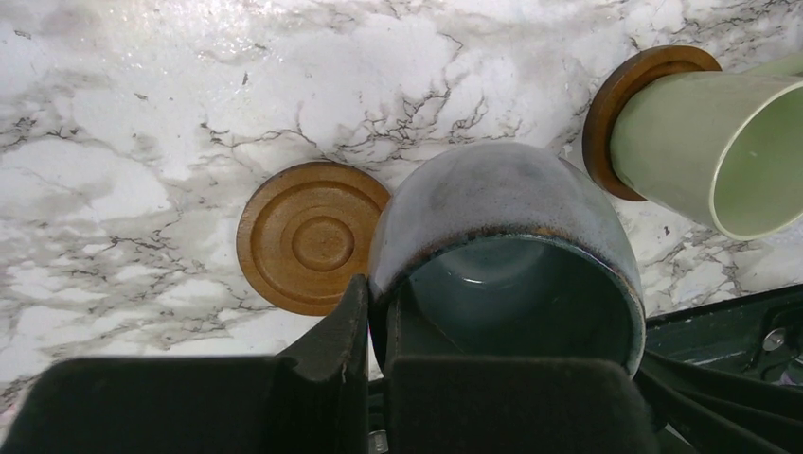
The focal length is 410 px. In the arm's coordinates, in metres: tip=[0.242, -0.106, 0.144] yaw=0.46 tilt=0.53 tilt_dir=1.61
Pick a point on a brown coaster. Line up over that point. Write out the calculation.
Brown coaster: pixel (313, 210)
Spot straight below the gripper: (346, 190)
Error right in the picture ≈ -0.021 m
Error up in the picture ≈ -0.012 m
Picture right, in the arm's axes = (cos(yaw), sin(yaw)) = (cos(0.46), sin(0.46)) = (0.896, 0.444)
Picture up, in the arm's axes = (-sin(yaw), cos(yaw)) = (-0.444, 0.896)
Move = error right × picture right + error up × picture up = -0.021 × (0.896, 0.444) + (-0.012) × (-0.444, 0.896) = (-0.013, -0.020) m
Goal = tip + move = (0.242, -0.106) + (-0.013, -0.020) = (0.229, -0.126) m
Length of the move = √((-0.013)² + (-0.020)²) = 0.024 m
Lined up before moving (within 0.02 m)? 0.024 ≥ 0.02, so no
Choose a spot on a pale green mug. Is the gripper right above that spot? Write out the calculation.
Pale green mug: pixel (706, 139)
Spot straight below the gripper: (346, 190)
Error right in the picture ≈ 0.178 m
Error up in the picture ≈ 0.040 m
Picture right, in the arm's axes = (cos(yaw), sin(yaw)) = (cos(0.46), sin(0.46)) = (0.896, 0.444)
Picture up, in the arm's axes = (-sin(yaw), cos(yaw)) = (-0.444, 0.896)
Move = error right × picture right + error up × picture up = 0.178 × (0.896, 0.444) + 0.040 × (-0.444, 0.896) = (0.142, 0.115) m
Goal = tip + move = (0.242, -0.106) + (0.142, 0.115) = (0.384, 0.009) m
Length of the move = √(0.142² + 0.115²) = 0.183 m
Lined up (within 0.02 m)? 0.183 ≥ 0.02, so no
